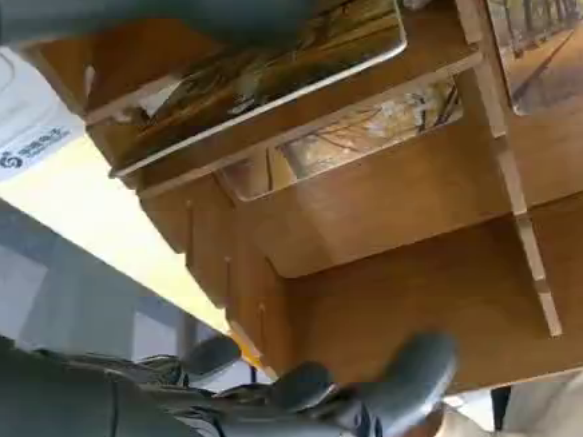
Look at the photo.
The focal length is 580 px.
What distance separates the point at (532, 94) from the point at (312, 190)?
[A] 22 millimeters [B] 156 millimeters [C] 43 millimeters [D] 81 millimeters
[D]
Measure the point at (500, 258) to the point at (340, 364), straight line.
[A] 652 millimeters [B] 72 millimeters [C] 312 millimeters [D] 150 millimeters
[B]
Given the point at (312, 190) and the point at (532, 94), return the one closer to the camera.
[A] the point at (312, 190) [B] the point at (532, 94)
[B]
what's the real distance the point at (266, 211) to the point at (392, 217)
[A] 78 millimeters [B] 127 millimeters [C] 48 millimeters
[C]
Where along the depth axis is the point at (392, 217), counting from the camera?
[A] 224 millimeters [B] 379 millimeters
[A]
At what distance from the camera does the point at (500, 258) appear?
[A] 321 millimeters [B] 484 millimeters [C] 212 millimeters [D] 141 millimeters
[C]
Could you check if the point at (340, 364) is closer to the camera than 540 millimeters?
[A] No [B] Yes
[B]
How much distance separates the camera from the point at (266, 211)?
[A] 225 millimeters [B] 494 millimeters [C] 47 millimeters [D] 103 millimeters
[A]
